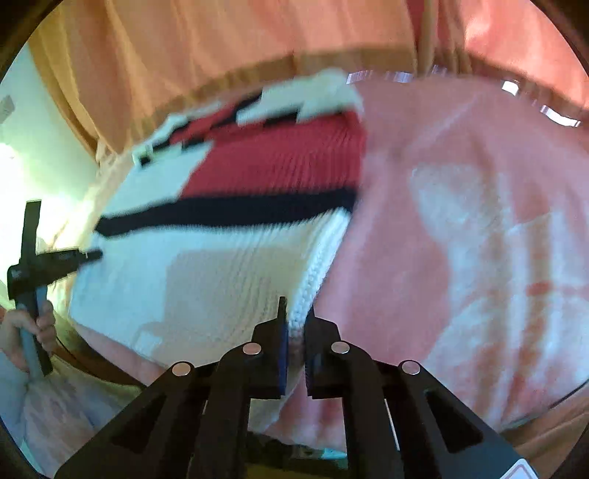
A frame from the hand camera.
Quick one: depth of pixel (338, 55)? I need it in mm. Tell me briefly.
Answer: Pixel (338, 55) sits 339mm from the camera.
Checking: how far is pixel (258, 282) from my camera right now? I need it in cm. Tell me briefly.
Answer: Pixel (258, 282) has a depth from the camera of 15.2cm.
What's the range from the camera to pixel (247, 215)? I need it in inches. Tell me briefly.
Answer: The camera sees pixel (247, 215) at a depth of 7.5in.
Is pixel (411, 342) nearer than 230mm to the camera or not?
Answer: yep
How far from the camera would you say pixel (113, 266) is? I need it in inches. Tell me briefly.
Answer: The z-distance from the camera to pixel (113, 266) is 8.7in.
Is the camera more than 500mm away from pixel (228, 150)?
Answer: nope
